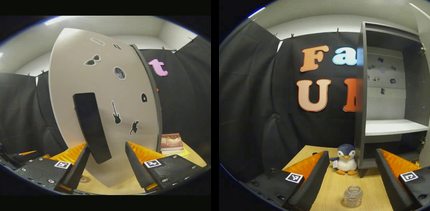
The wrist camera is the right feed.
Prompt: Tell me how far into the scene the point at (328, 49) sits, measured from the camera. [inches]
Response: 34.6 in

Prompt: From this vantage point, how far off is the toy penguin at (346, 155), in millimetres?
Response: 455 mm

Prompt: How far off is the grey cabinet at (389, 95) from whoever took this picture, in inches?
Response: 22.8 in

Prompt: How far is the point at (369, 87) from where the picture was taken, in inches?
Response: 24.2 in

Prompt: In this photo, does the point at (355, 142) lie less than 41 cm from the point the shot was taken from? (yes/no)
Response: no

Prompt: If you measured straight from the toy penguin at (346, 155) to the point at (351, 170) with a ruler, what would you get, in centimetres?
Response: 17.1 cm

